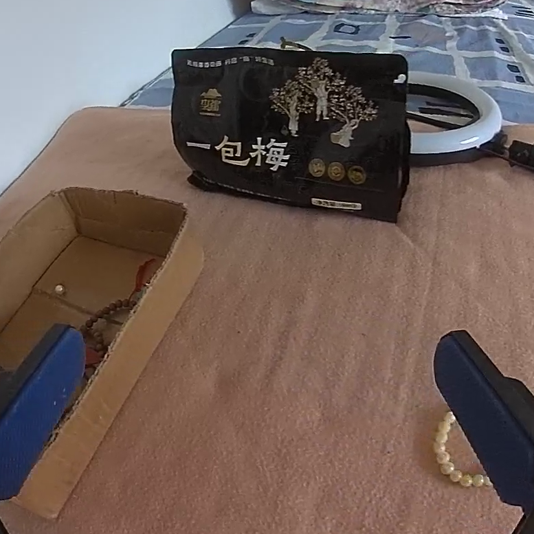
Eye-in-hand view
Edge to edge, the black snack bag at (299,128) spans 14.4 cm.
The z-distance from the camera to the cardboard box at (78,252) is 40.0 cm.
